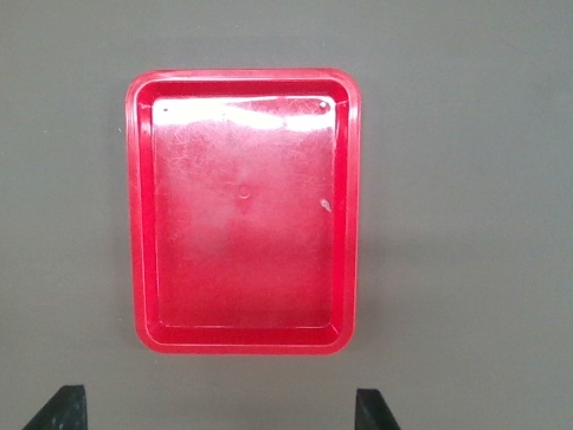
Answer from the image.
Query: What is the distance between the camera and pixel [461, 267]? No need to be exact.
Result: Along the camera's viewing axis, pixel [461, 267] is 57 centimetres out.
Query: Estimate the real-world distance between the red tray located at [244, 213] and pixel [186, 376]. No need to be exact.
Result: The red tray located at [244, 213] and pixel [186, 376] are 22 centimetres apart.
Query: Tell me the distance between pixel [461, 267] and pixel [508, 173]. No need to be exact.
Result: The actual distance between pixel [461, 267] and pixel [508, 173] is close to 12 centimetres.
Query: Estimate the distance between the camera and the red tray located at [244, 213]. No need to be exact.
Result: The depth at the red tray located at [244, 213] is 56 centimetres.
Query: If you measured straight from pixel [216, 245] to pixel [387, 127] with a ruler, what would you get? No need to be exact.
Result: The distance of pixel [216, 245] from pixel [387, 127] is about 25 centimetres.
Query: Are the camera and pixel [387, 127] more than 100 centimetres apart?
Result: no
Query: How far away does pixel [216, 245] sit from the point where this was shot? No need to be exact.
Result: The image puts pixel [216, 245] at a depth of 56 centimetres.
